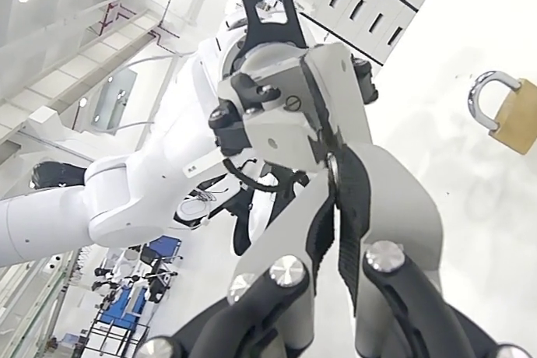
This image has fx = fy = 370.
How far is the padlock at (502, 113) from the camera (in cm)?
24.1
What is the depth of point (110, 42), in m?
5.734
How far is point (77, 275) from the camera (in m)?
4.852
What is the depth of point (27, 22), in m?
4.448
